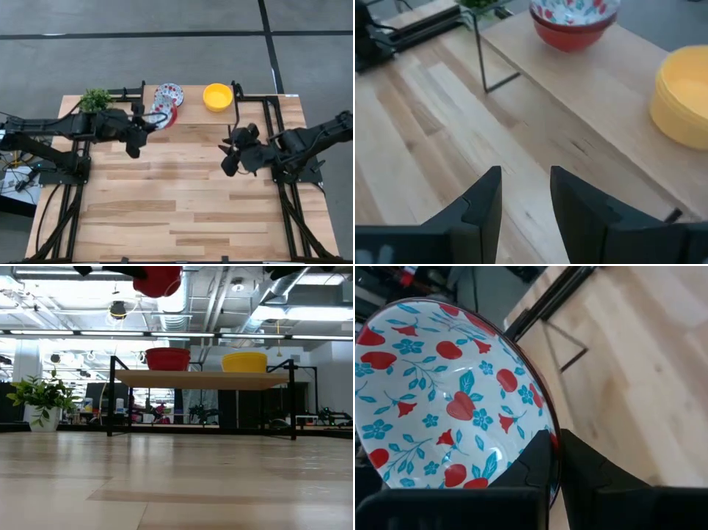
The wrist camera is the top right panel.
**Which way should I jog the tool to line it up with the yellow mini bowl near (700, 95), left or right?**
right

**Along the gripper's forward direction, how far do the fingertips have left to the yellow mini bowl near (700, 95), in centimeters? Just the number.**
18.3

